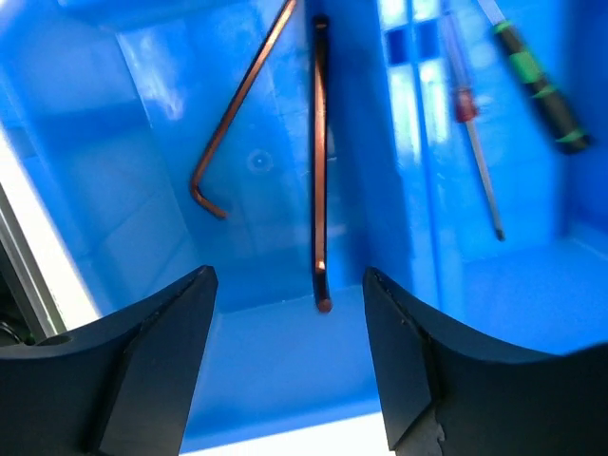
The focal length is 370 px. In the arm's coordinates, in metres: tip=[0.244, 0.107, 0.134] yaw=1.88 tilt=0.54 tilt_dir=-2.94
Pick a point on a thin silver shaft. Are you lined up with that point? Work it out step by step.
Thin silver shaft: at (471, 128)
Where the gripper would land: (284, 198)
Gap right in the picture ≈ 0.123 m
Gap up in the picture ≈ 0.049 m
Picture right, in the arm's axes = (cos(yaw), sin(yaw)) = (cos(1.88), sin(1.88)) = (-0.304, 0.953)
Picture up, in the arm's axes = (-sin(yaw), cos(yaw)) = (-0.953, -0.304)
Move = gap right × picture right + gap up × picture up = 0.123 × (-0.304, 0.953) + 0.049 × (-0.953, -0.304) = (-0.084, 0.102) m
New position = tip + move = (0.244, 0.107) + (-0.084, 0.102) = (0.160, 0.209) m
Distance to move = √((-0.084)² + 0.102²) = 0.132 m
Lined up (within 0.02 m)? 0.132 ≥ 0.02, so no
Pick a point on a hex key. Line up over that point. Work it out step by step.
Hex key: at (267, 45)
Where the gripper would land: (284, 198)
Gap right in the picture ≈ -0.009 m
Gap up in the picture ≈ 0.096 m
Picture right, in the arm's axes = (cos(yaw), sin(yaw)) = (cos(1.88), sin(1.88)) = (-0.304, 0.953)
Picture up, in the arm's axes = (-sin(yaw), cos(yaw)) = (-0.953, -0.304)
Move = gap right × picture right + gap up × picture up = -0.009 × (-0.304, 0.953) + 0.096 × (-0.953, -0.304) = (-0.089, -0.038) m
New position = tip + move = (0.244, 0.107) + (-0.089, -0.038) = (0.155, 0.069) m
Distance to move = √((-0.089)² + (-0.038)²) = 0.097 m
Already lined up (within 0.02 m)? 0.097 ≥ 0.02, so no
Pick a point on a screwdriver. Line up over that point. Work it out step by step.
Screwdriver: at (554, 109)
Where the gripper would land: (284, 198)
Gap right in the picture ≈ 0.169 m
Gap up in the picture ≈ 0.063 m
Picture right, in the arm's axes = (cos(yaw), sin(yaw)) = (cos(1.88), sin(1.88)) = (-0.304, 0.953)
Picture up, in the arm's axes = (-sin(yaw), cos(yaw)) = (-0.953, -0.304)
Move = gap right × picture right + gap up × picture up = 0.169 × (-0.304, 0.953) + 0.063 × (-0.953, -0.304) = (-0.111, 0.142) m
New position = tip + move = (0.244, 0.107) + (-0.111, 0.142) = (0.133, 0.249) m
Distance to move = √((-0.111)² + 0.142²) = 0.180 m
Already lined up (within 0.02 m)? 0.180 ≥ 0.02, so no
